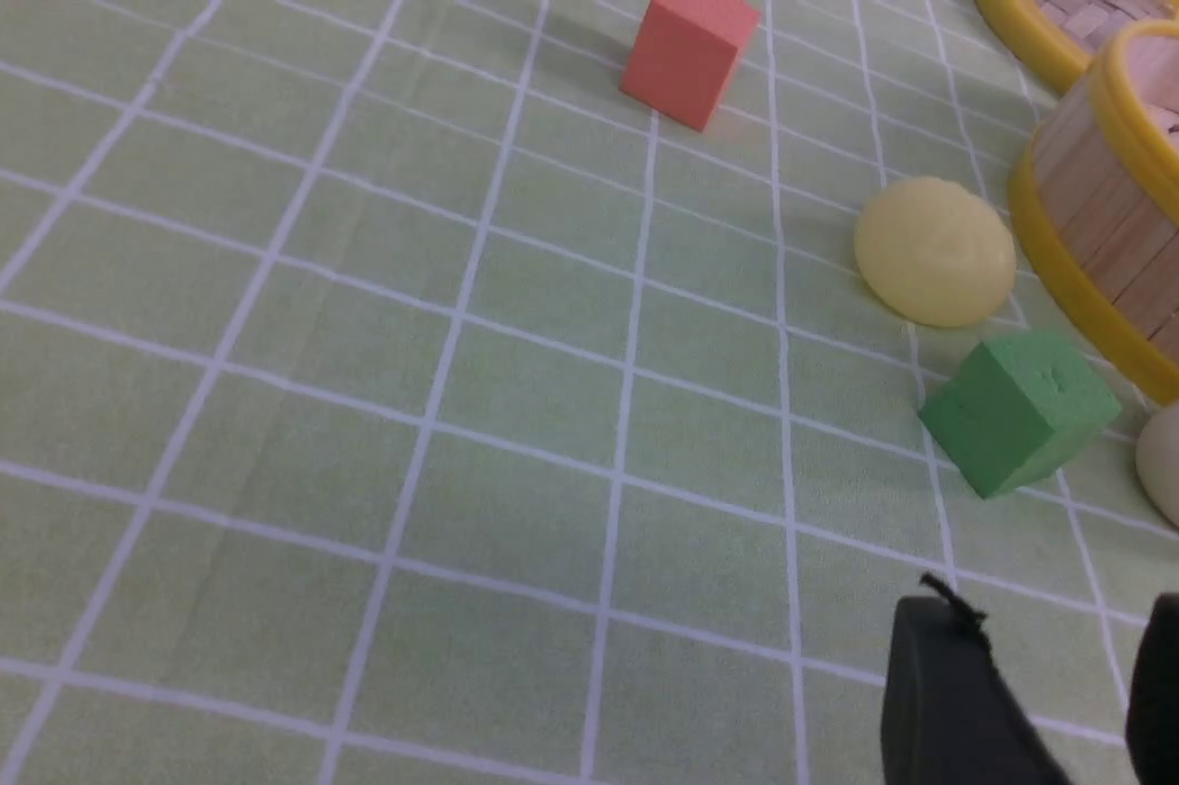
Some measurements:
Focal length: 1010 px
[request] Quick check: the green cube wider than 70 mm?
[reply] no
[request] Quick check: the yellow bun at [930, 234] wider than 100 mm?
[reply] no
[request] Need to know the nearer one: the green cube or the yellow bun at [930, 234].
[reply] the green cube
